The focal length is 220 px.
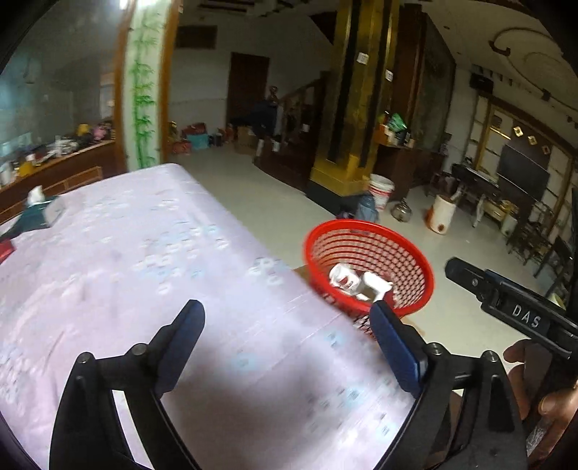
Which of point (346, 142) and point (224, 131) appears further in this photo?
point (224, 131)

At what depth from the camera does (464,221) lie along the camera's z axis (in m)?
2.637

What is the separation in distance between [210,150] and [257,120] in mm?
1283

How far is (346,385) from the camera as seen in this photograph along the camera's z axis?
170 millimetres

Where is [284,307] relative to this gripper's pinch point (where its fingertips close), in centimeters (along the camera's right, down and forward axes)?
(-0.4, 4.1, 11.7)

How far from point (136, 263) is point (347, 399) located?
0.327 m

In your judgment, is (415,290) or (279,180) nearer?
(415,290)

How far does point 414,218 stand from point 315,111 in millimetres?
2153

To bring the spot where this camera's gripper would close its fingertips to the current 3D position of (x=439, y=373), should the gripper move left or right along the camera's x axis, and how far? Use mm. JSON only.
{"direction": "right", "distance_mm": 51}

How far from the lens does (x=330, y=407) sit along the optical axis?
0.501 ft

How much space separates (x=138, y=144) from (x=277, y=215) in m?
1.323

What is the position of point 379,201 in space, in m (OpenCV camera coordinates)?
(0.998, -0.427, 2.255)

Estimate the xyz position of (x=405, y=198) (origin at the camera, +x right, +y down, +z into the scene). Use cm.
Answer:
(169.5, -61.0, 283.7)

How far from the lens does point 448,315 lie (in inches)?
46.78

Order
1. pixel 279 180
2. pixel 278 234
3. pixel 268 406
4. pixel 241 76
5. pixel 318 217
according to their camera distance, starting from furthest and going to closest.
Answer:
pixel 241 76 → pixel 279 180 → pixel 318 217 → pixel 278 234 → pixel 268 406

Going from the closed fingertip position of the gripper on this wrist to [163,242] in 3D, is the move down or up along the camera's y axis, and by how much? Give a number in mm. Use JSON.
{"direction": "up", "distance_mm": 32}

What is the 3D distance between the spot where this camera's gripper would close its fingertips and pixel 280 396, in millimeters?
109

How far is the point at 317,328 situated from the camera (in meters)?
0.226

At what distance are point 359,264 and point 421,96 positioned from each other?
10.308 feet

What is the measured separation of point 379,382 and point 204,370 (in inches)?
6.66

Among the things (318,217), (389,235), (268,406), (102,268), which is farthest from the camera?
(318,217)

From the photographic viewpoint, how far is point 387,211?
93.90 inches

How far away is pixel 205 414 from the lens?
140 mm

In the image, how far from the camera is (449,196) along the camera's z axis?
297.2 cm

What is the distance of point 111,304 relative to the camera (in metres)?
0.211

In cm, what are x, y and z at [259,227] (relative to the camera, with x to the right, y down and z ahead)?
(-23.5, -10.9, 182.1)
